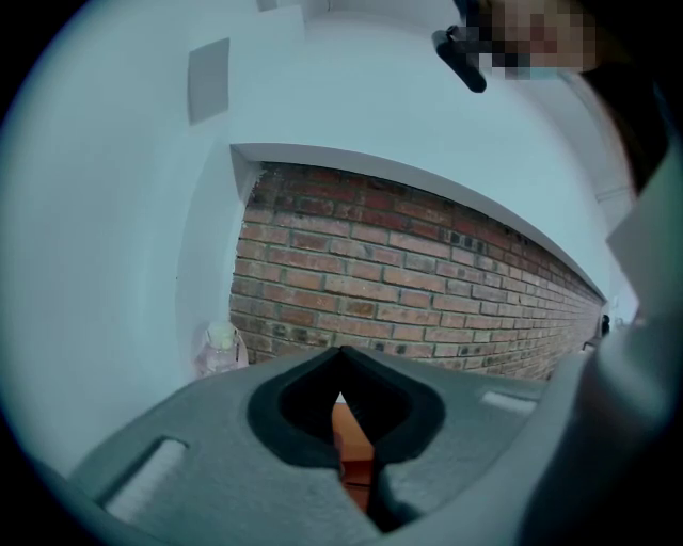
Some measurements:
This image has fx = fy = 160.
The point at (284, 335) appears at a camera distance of 47.2 centimetres.
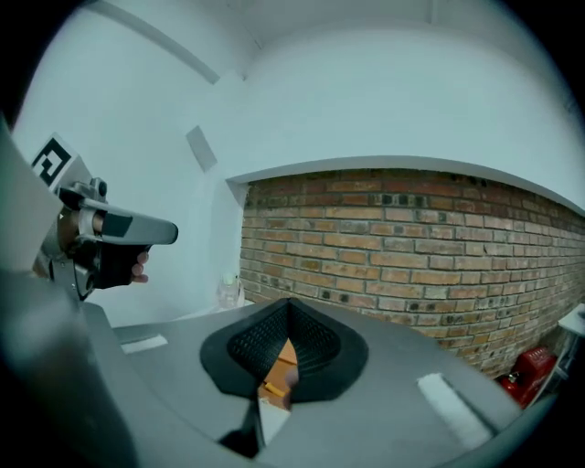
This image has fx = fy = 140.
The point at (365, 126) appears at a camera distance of 38.5 centimetres.
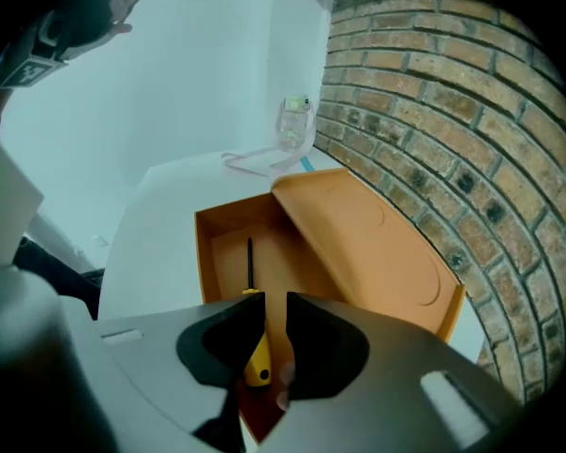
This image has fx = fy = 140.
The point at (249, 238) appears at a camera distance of 20.3 centimetres.
